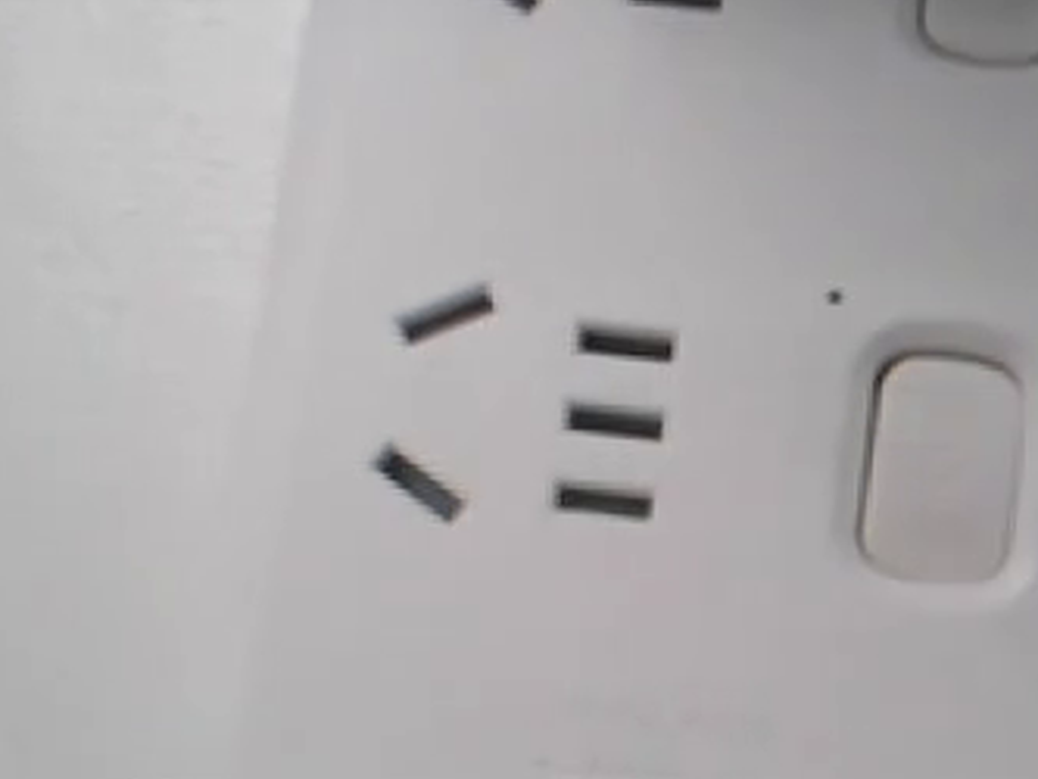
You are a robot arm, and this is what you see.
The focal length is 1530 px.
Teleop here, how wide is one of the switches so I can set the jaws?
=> 0.011 m.
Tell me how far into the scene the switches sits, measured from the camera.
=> 0.110 m.
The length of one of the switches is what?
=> 0.016 m.
